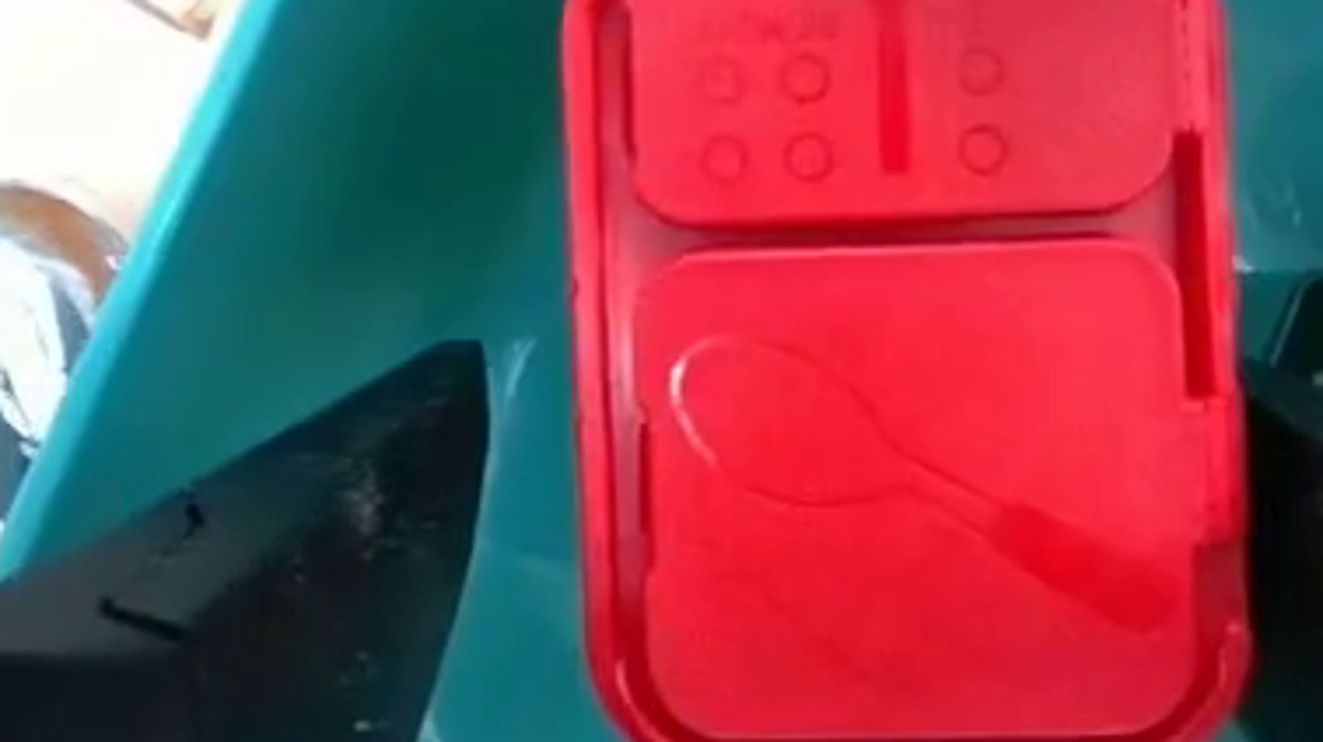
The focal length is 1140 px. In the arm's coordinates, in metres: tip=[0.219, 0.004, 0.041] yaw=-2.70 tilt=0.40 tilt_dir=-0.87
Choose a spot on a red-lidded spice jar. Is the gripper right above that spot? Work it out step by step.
Red-lidded spice jar: pixel (897, 313)
Spot straight below the gripper: (845, 396)
Offset right in the picture ~ 0.004 m
Offset up in the picture ~ 0.009 m
Picture right, in the arm's axes = (cos(yaw), sin(yaw)) = (cos(-2.70), sin(-2.70)) = (-0.904, -0.427)
Picture up, in the arm's axes = (-sin(yaw), cos(yaw)) = (0.427, -0.904)
Move = offset right * picture right + offset up * picture up = 0.004 * (-0.904, -0.427) + 0.009 * (0.427, -0.904) = (0.000, -0.010) m
New position = tip + move = (0.219, 0.004) + (0.000, -0.010) = (0.219, -0.006) m
Length of the move = sqrt(0.000**2 + (-0.010)**2) = 0.010 m
Lined up (within 0.02 m)? 0.010 < 0.02, so yes
